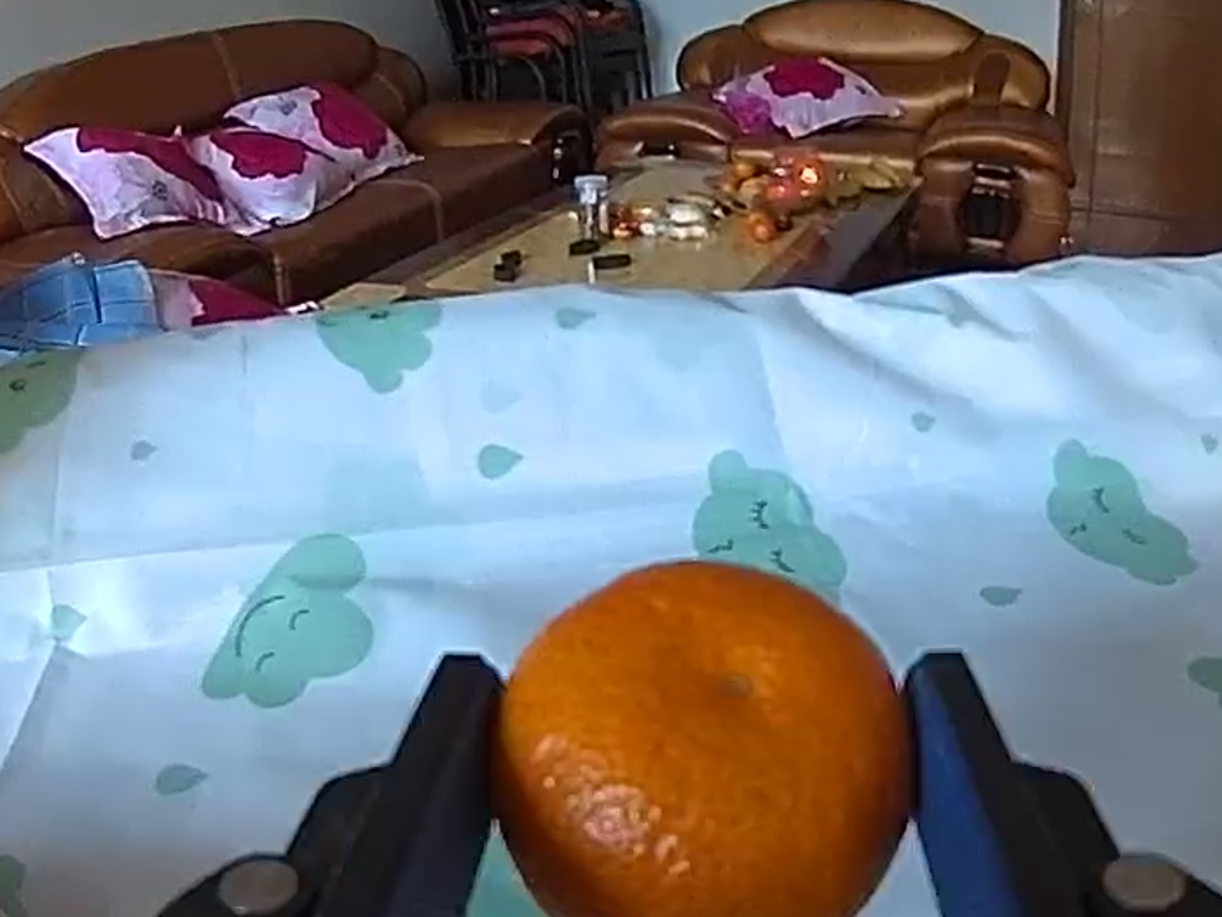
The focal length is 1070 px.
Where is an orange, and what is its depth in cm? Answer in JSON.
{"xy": [697, 764], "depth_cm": 9.8}
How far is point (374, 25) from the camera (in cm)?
386.2
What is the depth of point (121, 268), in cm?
139.7
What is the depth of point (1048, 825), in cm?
8.5
